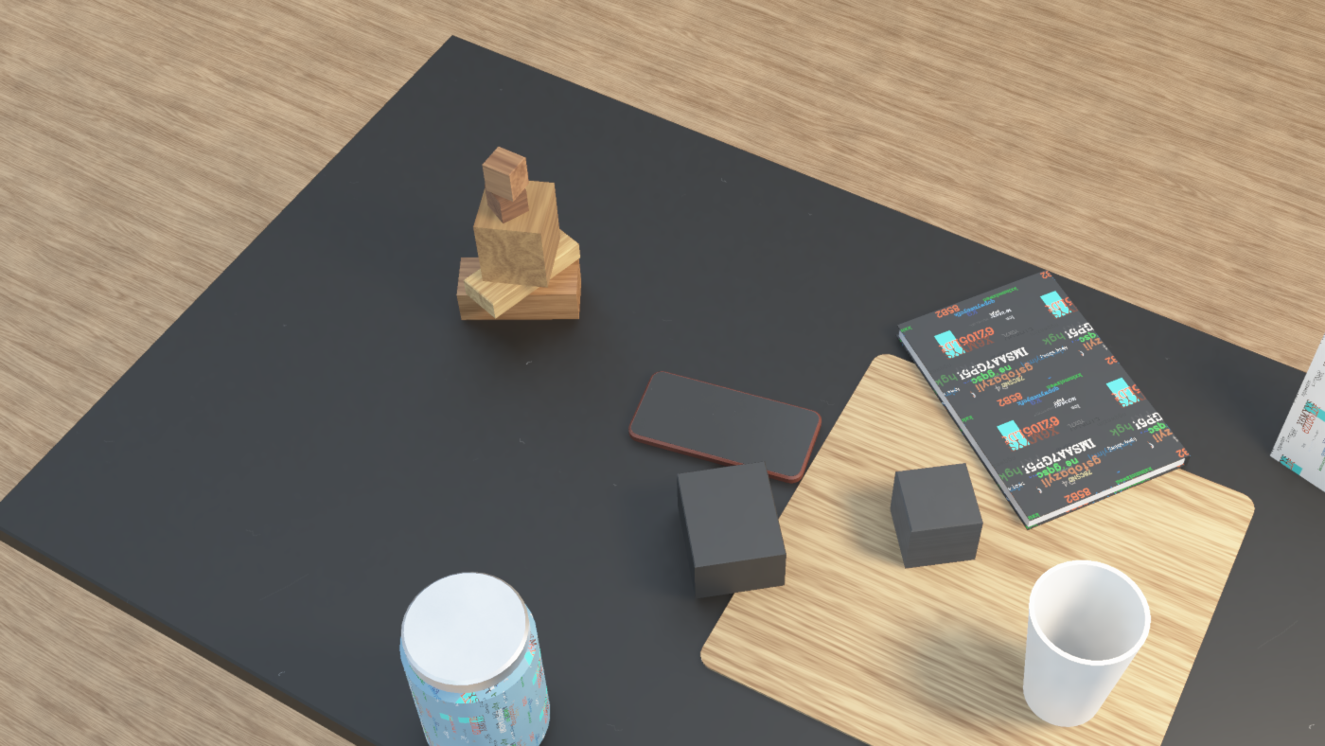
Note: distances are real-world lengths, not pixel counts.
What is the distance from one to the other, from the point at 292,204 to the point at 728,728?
0.625 m

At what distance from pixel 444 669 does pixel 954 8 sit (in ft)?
5.938

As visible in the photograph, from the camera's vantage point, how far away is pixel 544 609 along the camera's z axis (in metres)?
1.243

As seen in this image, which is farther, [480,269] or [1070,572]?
[480,269]

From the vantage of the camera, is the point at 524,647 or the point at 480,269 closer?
the point at 524,647

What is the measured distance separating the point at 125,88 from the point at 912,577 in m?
1.738

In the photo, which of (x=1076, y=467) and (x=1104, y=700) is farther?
(x=1076, y=467)

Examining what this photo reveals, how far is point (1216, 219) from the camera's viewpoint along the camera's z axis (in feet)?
7.661

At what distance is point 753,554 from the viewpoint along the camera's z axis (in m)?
1.211

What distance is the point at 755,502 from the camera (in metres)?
1.237

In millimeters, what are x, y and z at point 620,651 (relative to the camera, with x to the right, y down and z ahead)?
(-30, 199, 1220)

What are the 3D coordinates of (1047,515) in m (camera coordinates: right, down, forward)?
(0.286, 0.106, 1.269)

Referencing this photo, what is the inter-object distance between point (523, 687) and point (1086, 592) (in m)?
0.380

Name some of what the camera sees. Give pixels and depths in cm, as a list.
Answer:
- cup (1085, 629): 117.0 cm
- block (505, 173): 127.9 cm

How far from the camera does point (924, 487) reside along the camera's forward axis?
1.233m

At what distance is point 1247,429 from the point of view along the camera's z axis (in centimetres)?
132.2

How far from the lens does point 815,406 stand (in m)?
1.347

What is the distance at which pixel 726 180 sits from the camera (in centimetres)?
149.9
